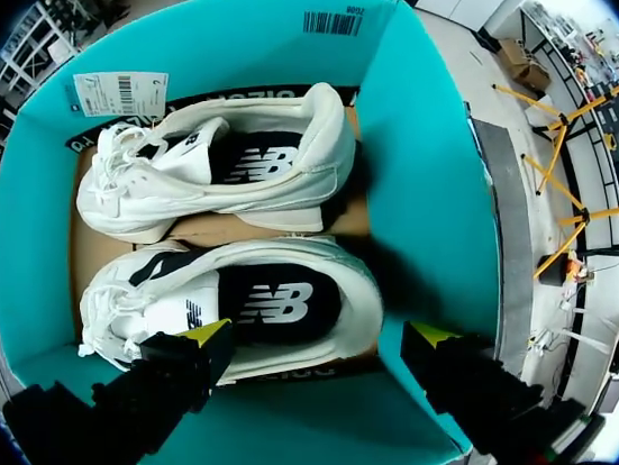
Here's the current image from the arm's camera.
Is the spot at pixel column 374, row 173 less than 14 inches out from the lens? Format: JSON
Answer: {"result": true}
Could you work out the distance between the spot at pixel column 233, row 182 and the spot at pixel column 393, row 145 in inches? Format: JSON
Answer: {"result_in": 5.0}
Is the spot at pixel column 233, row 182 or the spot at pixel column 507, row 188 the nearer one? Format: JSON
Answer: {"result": "spot at pixel column 233, row 182"}
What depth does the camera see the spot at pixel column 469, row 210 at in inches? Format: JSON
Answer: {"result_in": 3.4}
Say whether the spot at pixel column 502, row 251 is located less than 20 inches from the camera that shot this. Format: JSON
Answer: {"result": true}
